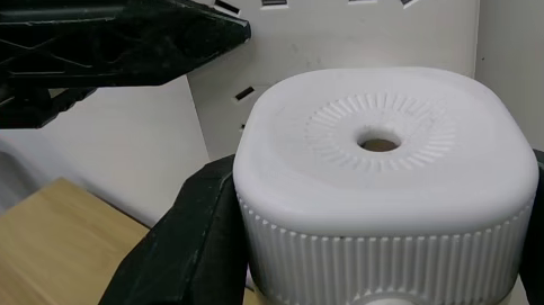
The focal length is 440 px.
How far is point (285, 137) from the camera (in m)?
0.084
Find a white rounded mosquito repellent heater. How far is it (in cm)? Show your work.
Location: (385, 180)
Edges: (244, 220), (527, 220)
Size in pixels = 527 − 244 = 283 px
Actual size ≈ 4.7 cm
Depth = focal length × actual size / size in pixels = 440 × 4.7 / 283 = 7.3 cm
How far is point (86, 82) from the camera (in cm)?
12.9
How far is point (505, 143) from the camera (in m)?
0.081
